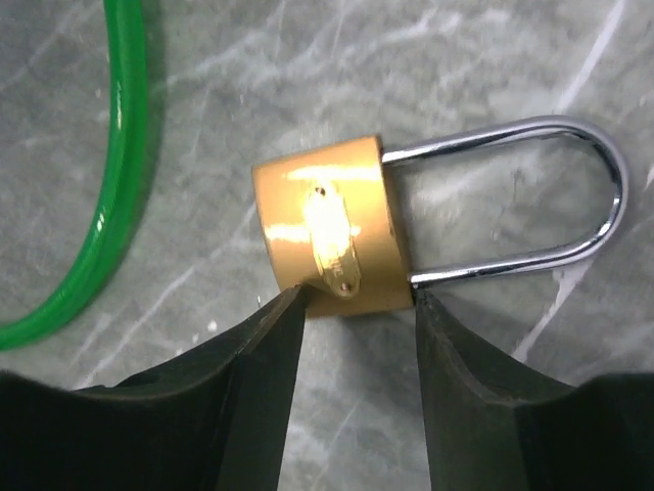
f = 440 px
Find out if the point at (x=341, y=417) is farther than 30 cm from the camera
Nope
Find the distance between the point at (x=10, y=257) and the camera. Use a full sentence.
The distance between the lens and the point at (x=10, y=257) is 22.5 cm.
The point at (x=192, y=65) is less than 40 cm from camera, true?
Yep
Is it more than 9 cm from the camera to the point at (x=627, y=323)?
Yep
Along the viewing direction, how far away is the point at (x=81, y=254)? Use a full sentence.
Looking through the camera, the point at (x=81, y=254) is about 19.3 cm away.
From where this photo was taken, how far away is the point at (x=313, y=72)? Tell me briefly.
The point at (x=313, y=72) is at a depth of 16.3 cm.
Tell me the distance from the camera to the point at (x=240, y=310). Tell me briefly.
The depth of the point at (x=240, y=310) is 17.9 cm.
